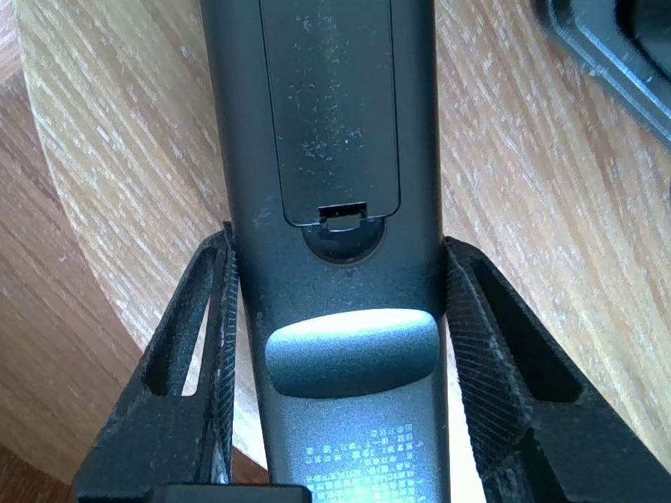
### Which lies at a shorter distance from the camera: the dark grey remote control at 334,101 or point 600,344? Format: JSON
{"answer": "dark grey remote control at 334,101"}

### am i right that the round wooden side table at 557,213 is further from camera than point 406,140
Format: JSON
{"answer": true}

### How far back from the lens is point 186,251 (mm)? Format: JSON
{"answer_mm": 132}

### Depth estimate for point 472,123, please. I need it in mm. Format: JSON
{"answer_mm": 133}

